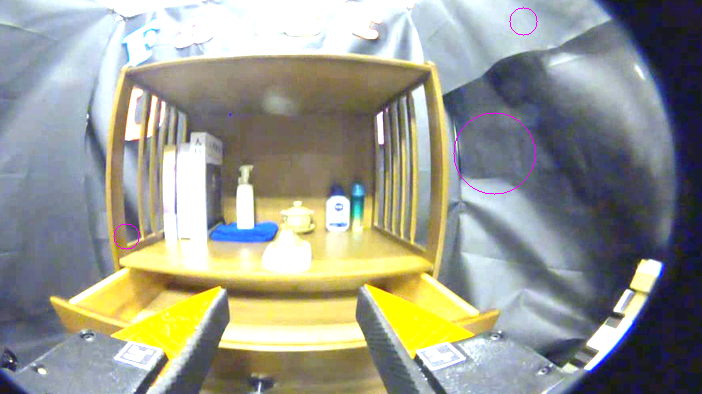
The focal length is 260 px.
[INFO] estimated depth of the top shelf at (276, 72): 15.3 inches.
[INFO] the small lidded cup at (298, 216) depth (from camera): 24.1 inches.
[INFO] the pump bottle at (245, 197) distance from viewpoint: 23.9 inches.
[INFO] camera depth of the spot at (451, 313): 11.3 inches.
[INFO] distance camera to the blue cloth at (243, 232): 20.6 inches.
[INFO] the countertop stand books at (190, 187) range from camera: 18.3 inches.
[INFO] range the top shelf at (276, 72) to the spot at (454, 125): 34.6 inches.
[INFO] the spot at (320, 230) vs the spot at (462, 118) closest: The spot at (320, 230).
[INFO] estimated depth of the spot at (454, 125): 40.7 inches.
